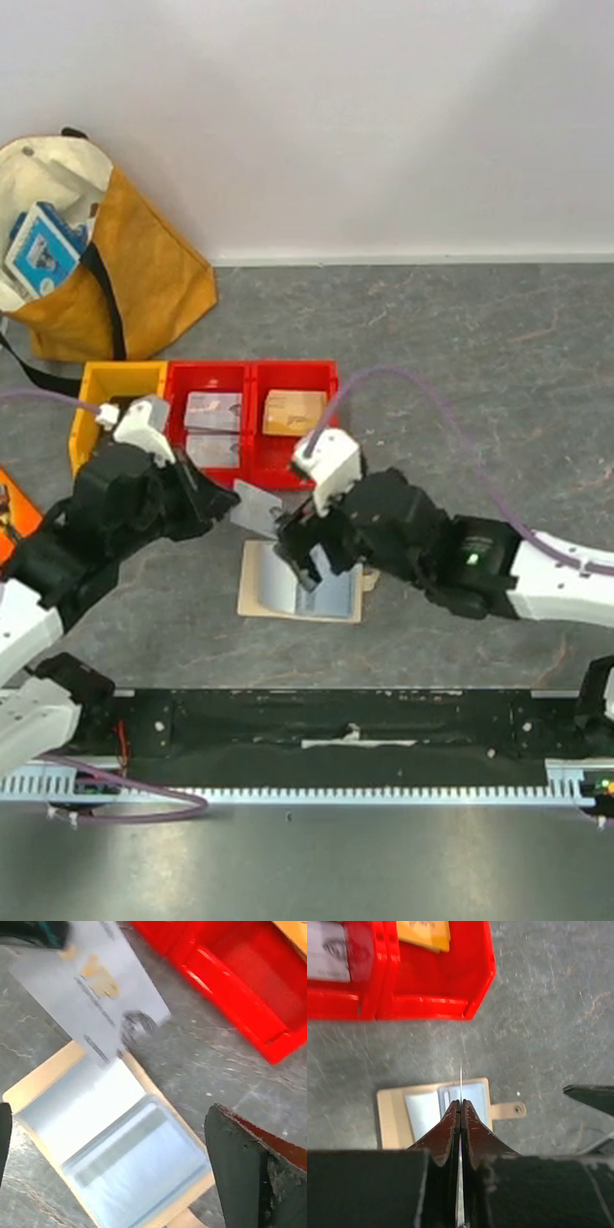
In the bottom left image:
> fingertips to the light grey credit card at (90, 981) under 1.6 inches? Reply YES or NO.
NO.
